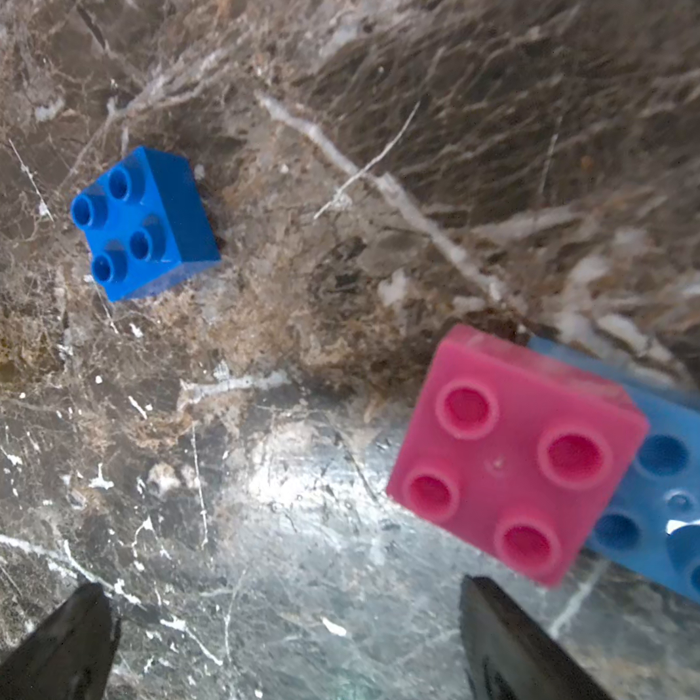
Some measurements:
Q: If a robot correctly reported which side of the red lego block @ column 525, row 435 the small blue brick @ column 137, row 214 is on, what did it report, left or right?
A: Left.
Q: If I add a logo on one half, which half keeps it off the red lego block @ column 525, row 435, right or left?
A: Left.
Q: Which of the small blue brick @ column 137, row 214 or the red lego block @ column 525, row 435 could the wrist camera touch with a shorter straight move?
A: The red lego block.
